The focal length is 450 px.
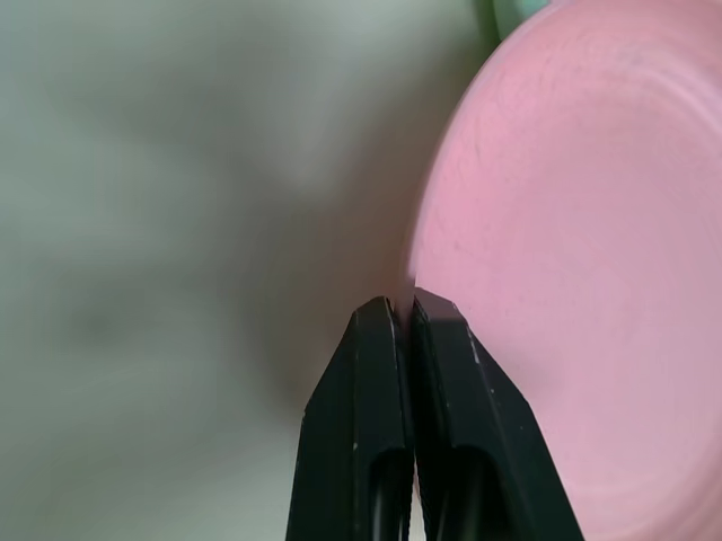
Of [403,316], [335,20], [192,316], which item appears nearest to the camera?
[403,316]

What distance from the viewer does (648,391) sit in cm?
14.9

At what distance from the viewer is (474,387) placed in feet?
0.217

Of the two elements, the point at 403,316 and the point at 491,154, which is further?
the point at 491,154

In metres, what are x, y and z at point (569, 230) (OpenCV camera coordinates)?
(0.066, -0.012, 0.137)

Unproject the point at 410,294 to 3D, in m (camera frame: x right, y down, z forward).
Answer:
(0.011, 0.005, 0.087)

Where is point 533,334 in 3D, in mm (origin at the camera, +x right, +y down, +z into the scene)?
(52, 19, 130)

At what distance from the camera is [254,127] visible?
127 millimetres

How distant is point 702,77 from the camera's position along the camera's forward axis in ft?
0.520

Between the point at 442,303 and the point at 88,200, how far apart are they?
8.7cm

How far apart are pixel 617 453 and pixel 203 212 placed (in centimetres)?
14.9

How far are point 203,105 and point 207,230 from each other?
3.5cm

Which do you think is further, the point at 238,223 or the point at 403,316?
the point at 238,223

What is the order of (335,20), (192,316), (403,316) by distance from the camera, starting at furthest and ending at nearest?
(335,20), (192,316), (403,316)

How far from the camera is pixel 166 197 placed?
0.375 feet

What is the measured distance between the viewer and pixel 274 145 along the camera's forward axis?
0.129 m

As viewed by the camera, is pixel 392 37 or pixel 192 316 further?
pixel 392 37

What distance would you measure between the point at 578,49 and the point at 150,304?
142mm

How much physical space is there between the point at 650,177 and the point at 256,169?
13.6 centimetres

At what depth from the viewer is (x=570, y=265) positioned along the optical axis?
0.136 meters

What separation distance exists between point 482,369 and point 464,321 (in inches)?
0.42

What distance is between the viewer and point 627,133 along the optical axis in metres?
0.151

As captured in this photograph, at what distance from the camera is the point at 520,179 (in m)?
0.130
